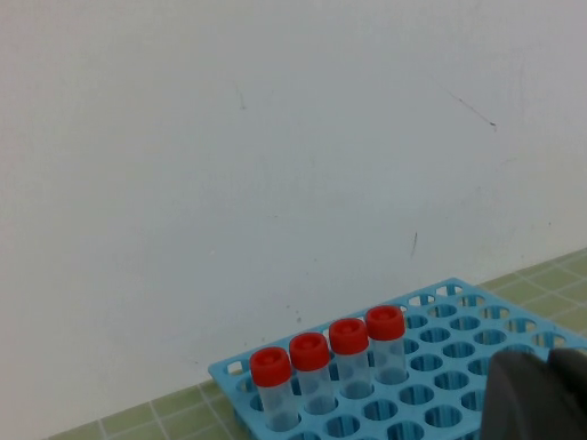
- Farther one, point (87, 45) or point (443, 260)? Answer in a sentence.
- Depth comparison of point (87, 45) and point (443, 260): the farther is point (443, 260).
- Which sits further from the lens, point (434, 133) or point (129, 225)? Answer in a sentence.
- Between point (129, 225) and point (434, 133), the one lying at greater depth is point (434, 133).
- How much farther from the camera is point (314, 205) than point (81, 30)? Answer in a sentence.
- Along the optical axis, point (314, 205) is offset behind point (81, 30) by 13.6 cm.
- How far is point (11, 153) from me, looking through this camera? Answer in a sentence.
- The estimated depth of point (11, 153) from the camera is 60.7 cm.
- Point (314, 205) is how far from point (443, 260)? Answer in a sentence.
- Point (443, 260) and point (314, 205) are 18.8 cm apart.
